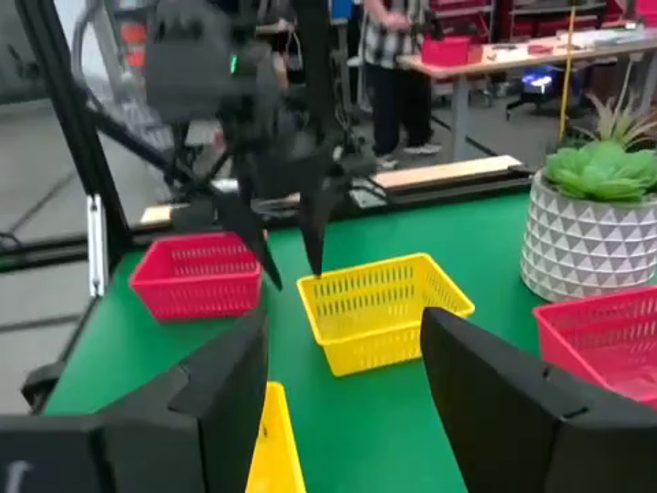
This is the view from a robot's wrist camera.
Operator: Is the red basket at pixel (645,341) less than 0.7 m from where the fingers end?
[A] Yes [B] No
Robot: A
Operator: Is the white ribbed plant pot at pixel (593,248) less than 0.9 m from the gripper's fingertips?
[A] No [B] Yes
Robot: B
